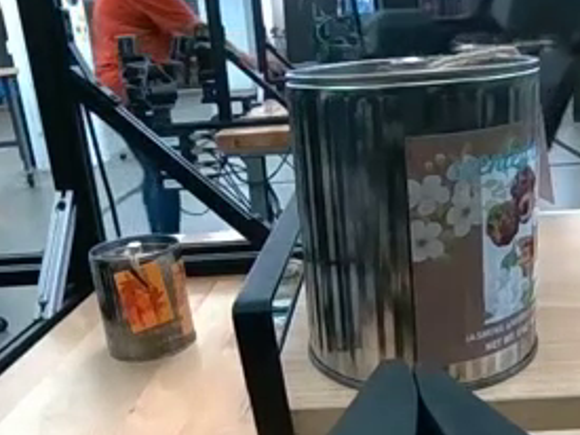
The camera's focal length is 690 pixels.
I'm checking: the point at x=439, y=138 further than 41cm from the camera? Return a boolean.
false
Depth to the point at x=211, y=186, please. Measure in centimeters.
It's about 75.8cm away.
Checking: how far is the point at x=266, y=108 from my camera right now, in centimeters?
Estimated at 226.9cm.
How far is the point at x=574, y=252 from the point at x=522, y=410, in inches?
Estimated: 5.2in.
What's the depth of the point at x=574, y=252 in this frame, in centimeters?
29.4cm, roughly.
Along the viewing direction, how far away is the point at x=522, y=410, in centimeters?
Its depth is about 18.2cm.
